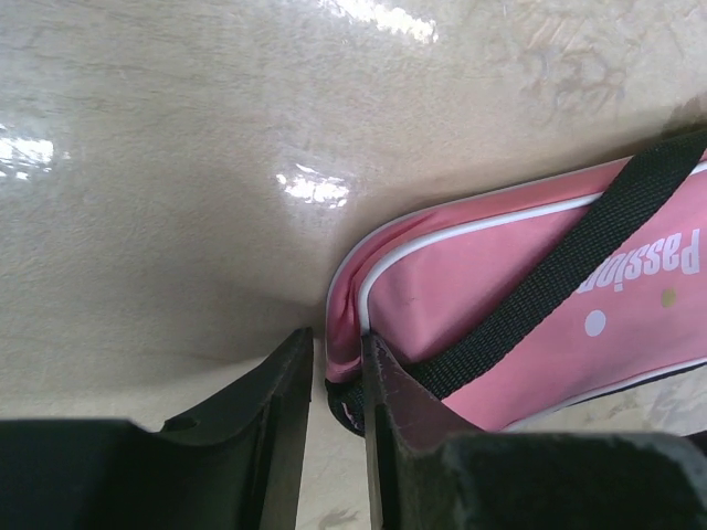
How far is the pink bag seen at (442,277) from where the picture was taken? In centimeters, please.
It's about 13.7 cm away.

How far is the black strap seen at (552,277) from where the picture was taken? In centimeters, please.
It's about 14.5 cm away.

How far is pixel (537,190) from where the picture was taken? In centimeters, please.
It's about 14.4 cm away.

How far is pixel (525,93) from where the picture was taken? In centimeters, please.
It's about 13.6 cm away.

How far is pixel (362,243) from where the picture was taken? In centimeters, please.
It's about 13.6 cm away.

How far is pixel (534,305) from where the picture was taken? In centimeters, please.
It's about 14.6 cm away.

